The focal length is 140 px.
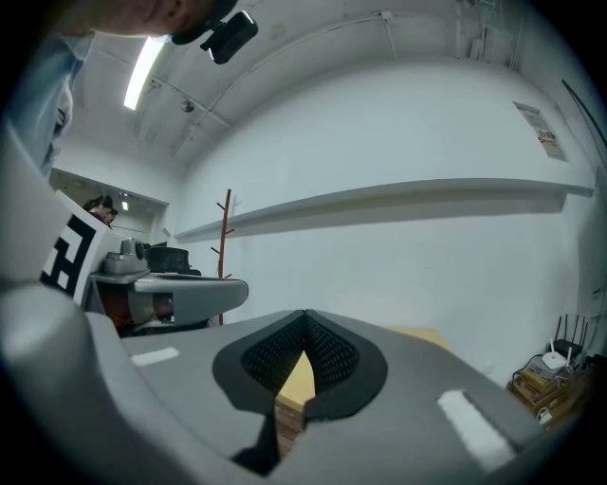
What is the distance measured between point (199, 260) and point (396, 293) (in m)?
2.186

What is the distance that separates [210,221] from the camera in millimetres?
1391

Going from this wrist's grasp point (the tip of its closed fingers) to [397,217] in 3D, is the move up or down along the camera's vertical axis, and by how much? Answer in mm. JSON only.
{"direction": "up", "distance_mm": 185}

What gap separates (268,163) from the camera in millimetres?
1057

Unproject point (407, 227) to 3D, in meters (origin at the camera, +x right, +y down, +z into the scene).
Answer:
(0.552, -0.073, 0.676)

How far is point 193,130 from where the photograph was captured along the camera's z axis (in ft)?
5.583

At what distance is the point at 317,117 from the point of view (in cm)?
90.4

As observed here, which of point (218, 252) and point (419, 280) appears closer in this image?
point (419, 280)

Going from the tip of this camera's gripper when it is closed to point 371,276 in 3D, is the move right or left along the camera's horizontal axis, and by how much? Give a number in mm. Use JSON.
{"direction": "right", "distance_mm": 371}

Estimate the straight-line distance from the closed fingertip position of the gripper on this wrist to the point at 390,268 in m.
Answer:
0.751

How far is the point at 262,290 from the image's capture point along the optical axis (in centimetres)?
108.0

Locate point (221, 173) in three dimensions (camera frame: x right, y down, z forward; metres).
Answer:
(-0.991, -0.802, 1.469)

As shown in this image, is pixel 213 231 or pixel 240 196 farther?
pixel 213 231

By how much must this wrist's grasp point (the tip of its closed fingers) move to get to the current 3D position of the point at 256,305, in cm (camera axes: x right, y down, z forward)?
(-39.2, 47.8, 98.3)

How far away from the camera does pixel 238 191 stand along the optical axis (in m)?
1.194

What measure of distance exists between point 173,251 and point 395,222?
4.494 feet

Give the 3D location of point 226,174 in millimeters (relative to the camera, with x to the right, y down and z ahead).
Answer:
(-876, -742, 1394)

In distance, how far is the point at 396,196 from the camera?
0.718 m

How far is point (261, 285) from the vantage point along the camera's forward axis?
43.02 inches

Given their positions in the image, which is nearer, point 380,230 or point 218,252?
point 380,230

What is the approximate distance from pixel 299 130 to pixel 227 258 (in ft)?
4.448

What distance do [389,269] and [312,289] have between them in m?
0.472

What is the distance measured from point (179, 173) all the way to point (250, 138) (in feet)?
8.259

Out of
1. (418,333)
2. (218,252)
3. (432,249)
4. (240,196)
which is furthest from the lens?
(240,196)

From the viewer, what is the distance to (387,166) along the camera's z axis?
2.049ft

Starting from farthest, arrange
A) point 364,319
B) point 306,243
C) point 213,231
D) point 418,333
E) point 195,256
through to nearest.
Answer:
point 195,256
point 213,231
point 306,243
point 364,319
point 418,333

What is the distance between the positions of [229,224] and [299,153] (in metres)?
0.958
